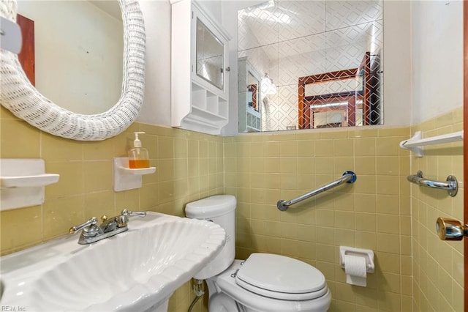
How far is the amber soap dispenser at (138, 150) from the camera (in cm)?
79.0
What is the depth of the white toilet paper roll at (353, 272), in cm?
114.9
